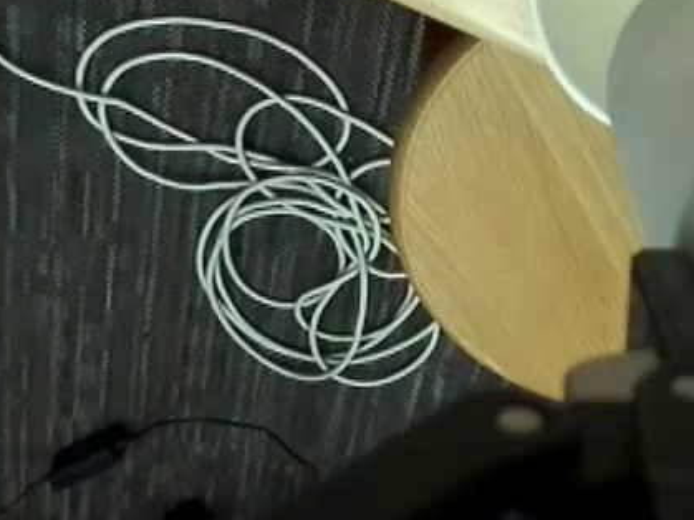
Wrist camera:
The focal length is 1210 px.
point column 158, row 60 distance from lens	1.5m
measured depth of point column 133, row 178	1.6m
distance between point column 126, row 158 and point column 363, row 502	1.5m
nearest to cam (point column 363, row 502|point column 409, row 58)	Point column 363, row 502
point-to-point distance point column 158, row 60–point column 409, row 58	0.3m
